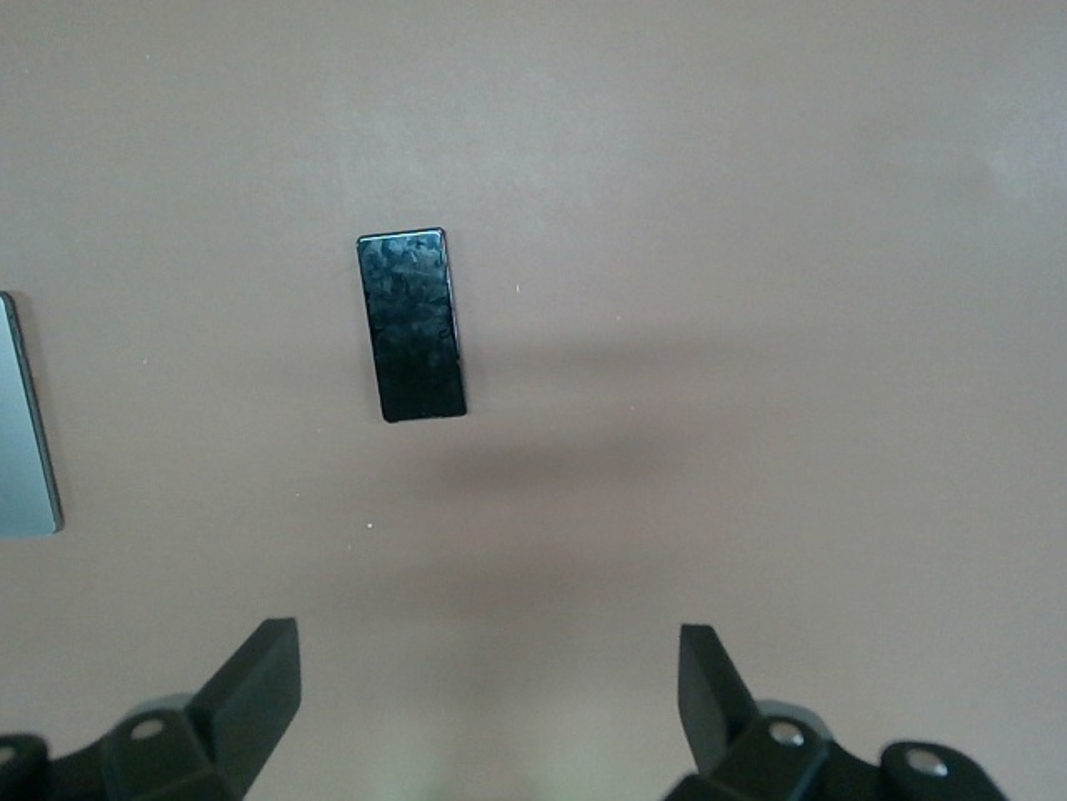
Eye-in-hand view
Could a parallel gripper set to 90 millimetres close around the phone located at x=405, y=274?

Yep.

